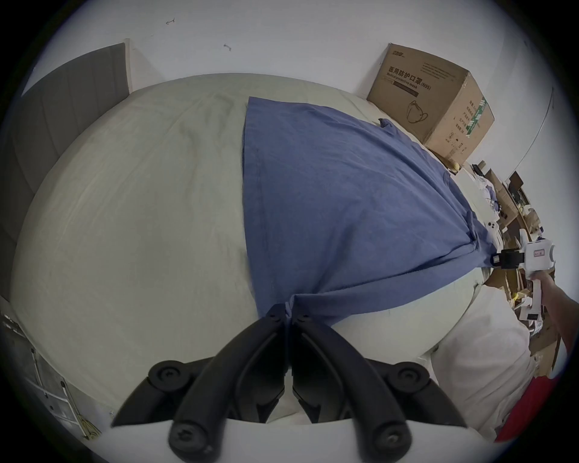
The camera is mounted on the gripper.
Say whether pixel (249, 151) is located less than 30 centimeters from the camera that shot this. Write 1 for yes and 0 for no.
1
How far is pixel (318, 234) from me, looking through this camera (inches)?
Roughly 6.7 inches.
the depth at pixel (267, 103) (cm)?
Roughly 31.6 centimeters.
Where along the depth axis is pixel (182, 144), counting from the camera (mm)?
Roughly 202 millimeters.
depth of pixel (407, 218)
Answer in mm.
Roughly 214 millimeters.
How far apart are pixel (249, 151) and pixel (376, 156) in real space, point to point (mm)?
Roughly 239 millimeters.
